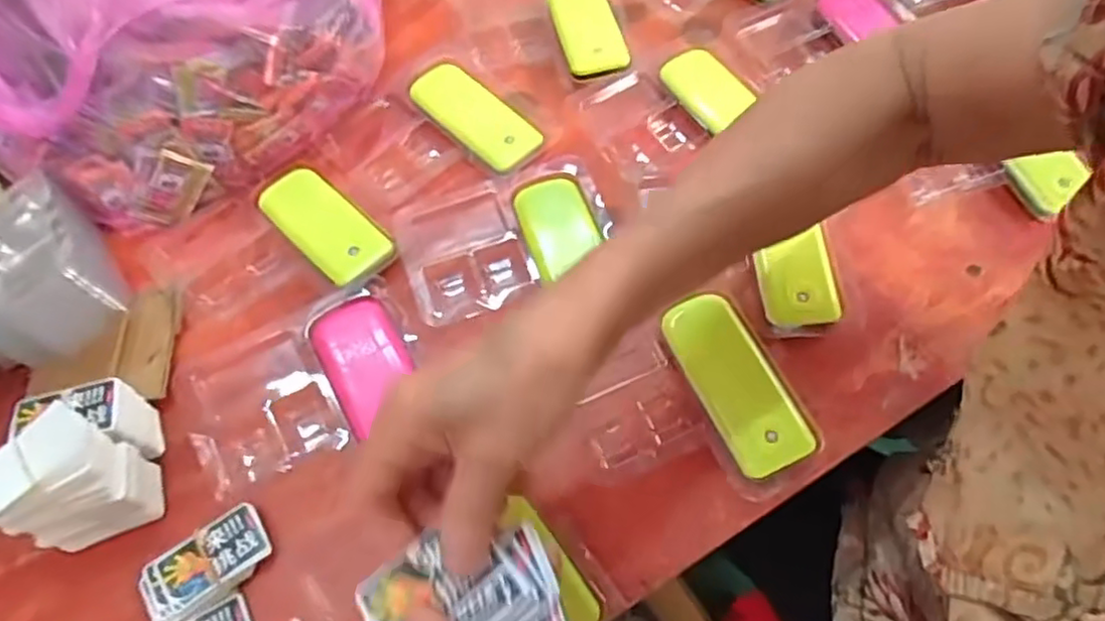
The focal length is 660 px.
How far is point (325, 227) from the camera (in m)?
0.425
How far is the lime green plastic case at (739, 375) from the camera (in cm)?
36.8
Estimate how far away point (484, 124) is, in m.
0.464
